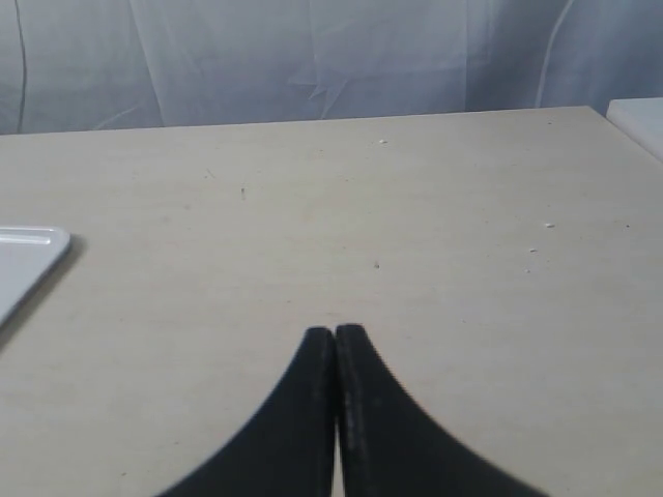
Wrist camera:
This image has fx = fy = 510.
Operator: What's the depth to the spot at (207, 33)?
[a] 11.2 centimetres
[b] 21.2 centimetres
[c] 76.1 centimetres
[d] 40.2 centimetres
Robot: [c]
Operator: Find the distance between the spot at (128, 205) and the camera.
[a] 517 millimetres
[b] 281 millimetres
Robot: [a]
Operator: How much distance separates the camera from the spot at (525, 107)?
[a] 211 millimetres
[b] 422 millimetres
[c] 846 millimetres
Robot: [c]
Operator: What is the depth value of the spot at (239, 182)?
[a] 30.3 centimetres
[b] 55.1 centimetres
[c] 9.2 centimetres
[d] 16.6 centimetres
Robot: [b]
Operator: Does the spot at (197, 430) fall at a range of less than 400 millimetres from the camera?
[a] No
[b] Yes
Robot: [b]
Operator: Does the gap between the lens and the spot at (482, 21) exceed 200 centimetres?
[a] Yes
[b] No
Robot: [b]
